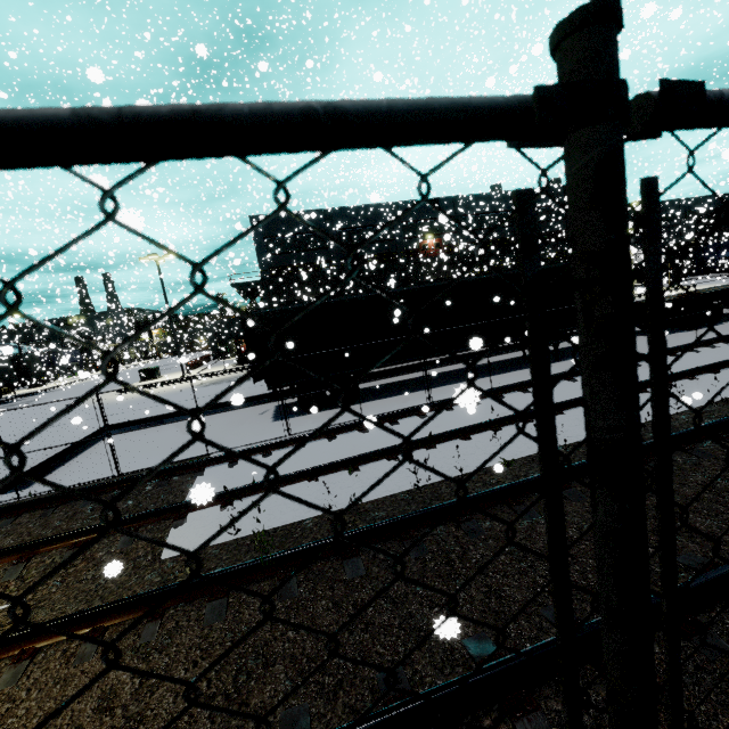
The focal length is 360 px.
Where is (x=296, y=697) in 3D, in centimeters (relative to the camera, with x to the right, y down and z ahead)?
(-52, 257, 281)

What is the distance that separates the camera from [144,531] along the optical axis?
18.9 ft

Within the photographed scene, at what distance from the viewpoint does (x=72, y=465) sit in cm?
1173

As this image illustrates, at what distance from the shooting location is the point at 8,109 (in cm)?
27

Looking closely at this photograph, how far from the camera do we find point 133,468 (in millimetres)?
9375

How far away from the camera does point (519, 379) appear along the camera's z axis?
43.1ft

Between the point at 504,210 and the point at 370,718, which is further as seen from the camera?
the point at 504,210

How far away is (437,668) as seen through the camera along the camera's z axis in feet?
9.36

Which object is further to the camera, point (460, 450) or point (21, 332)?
point (21, 332)

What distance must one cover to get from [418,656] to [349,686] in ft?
1.94

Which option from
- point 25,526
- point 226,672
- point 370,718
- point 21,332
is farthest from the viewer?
point 21,332

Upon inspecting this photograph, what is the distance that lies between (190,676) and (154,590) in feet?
3.85

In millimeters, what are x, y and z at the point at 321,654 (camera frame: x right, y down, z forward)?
(-368, 2499, 3143)

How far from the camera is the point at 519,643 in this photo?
2945 millimetres

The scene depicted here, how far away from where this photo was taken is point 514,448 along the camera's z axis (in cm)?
671

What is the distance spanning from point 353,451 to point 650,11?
8093 millimetres

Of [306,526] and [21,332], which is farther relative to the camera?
[21,332]

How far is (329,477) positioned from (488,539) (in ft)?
9.97

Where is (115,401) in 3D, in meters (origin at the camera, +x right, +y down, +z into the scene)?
(-16.41, 2.44, 24.03)

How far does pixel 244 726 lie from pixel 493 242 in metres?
50.3

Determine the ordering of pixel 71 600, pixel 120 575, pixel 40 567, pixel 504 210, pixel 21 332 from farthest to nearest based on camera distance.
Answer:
pixel 21 332
pixel 504 210
pixel 40 567
pixel 120 575
pixel 71 600

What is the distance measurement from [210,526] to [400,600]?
3.42m

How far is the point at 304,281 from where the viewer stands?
41188 mm
